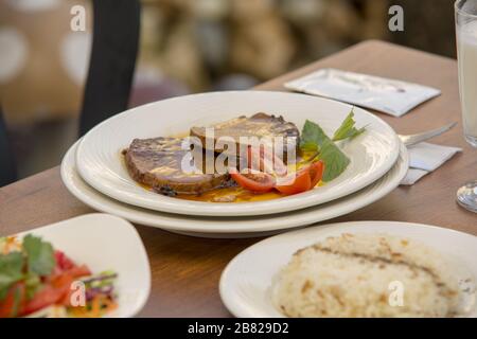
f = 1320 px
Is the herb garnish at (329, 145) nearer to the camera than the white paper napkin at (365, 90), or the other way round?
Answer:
the herb garnish
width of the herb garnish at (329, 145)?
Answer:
5 cm
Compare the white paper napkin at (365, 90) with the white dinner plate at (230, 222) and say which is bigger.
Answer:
the white dinner plate
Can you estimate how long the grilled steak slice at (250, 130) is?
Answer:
9 cm
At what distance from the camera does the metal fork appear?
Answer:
114 cm
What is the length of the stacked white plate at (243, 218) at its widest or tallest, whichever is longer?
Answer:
27 cm
